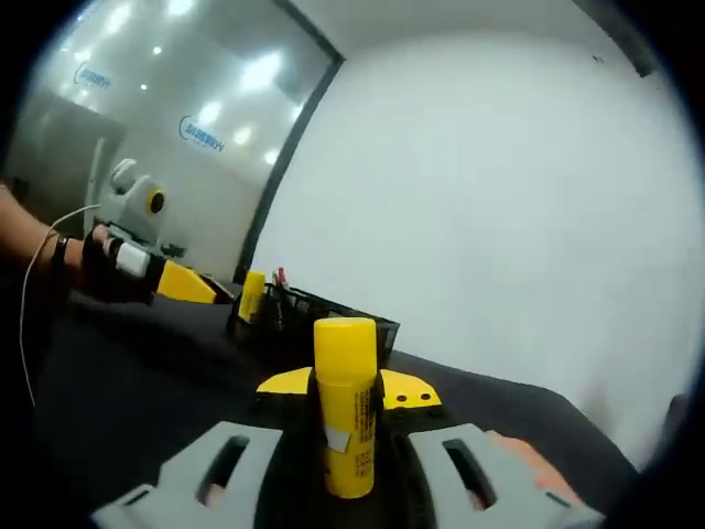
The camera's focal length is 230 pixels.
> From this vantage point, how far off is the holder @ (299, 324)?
36.2 cm.
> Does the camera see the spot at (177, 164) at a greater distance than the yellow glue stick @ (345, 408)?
Yes.
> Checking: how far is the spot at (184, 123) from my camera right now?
63.0 cm.
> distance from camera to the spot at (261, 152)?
97.2 cm.
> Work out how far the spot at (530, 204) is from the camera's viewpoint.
49.0 cm.
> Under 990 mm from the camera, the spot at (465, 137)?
Yes.
